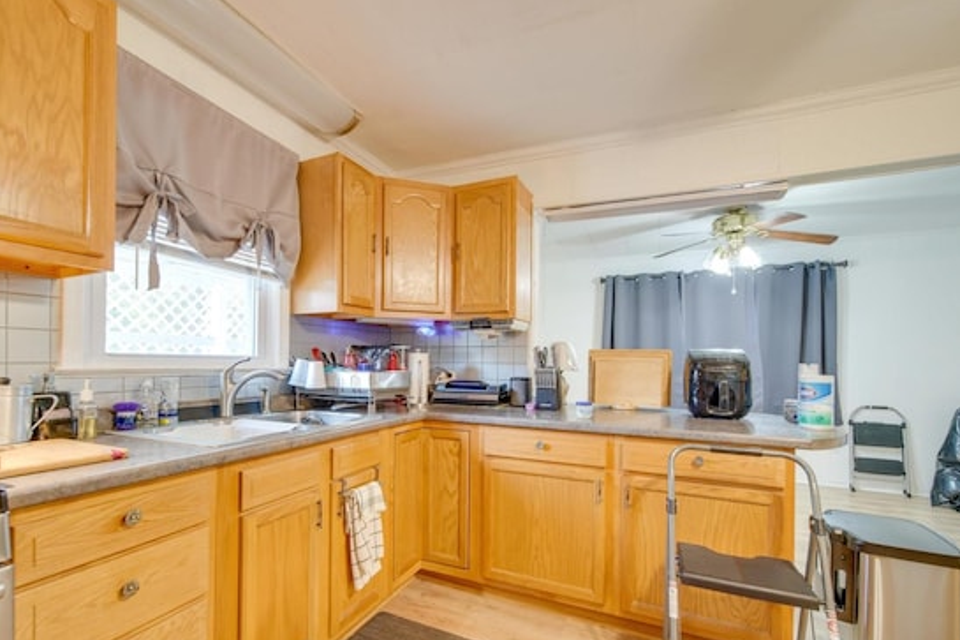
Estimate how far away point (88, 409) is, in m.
1.382
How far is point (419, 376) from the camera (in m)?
2.439
